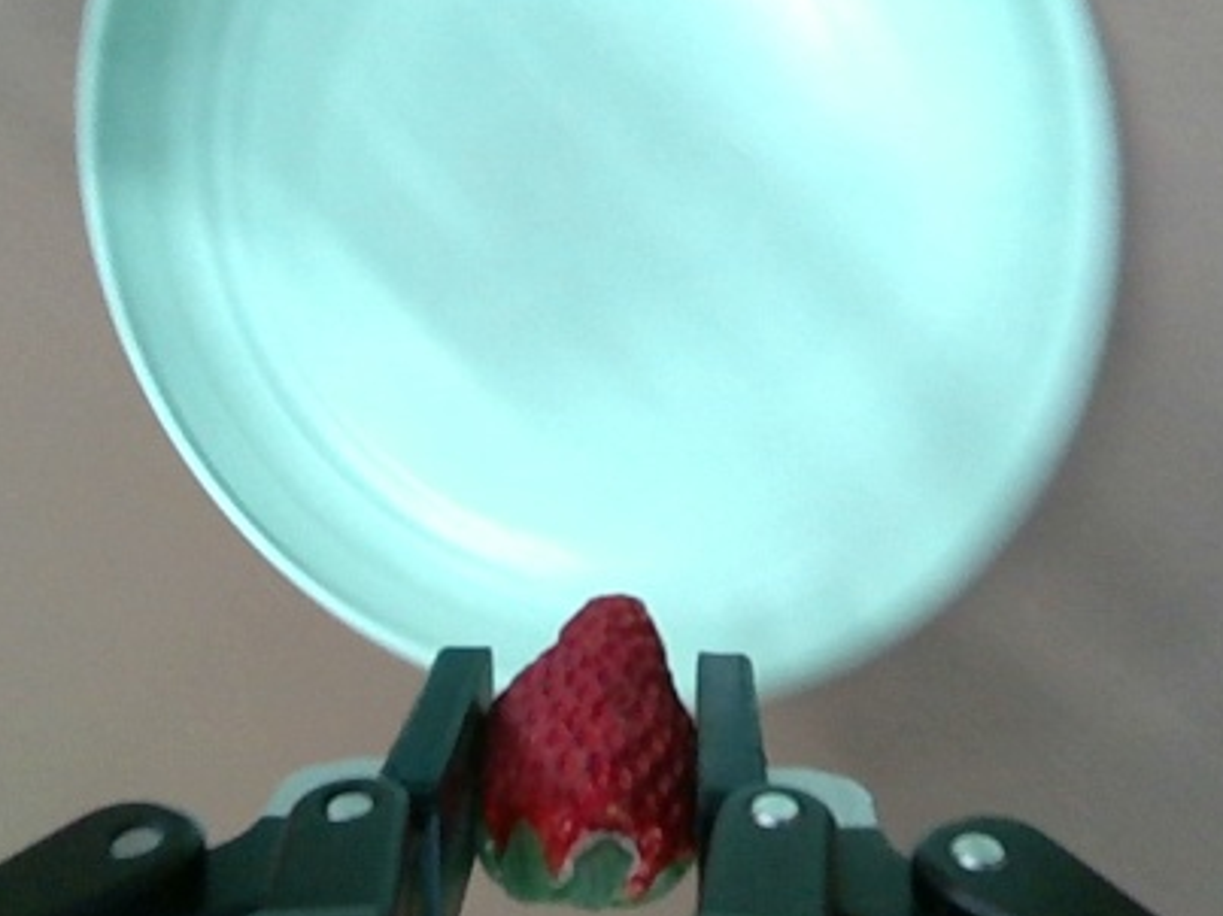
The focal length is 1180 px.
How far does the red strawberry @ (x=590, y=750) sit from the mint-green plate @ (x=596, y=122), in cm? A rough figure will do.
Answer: 13 cm
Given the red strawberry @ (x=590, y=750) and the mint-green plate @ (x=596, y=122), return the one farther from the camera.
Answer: The mint-green plate
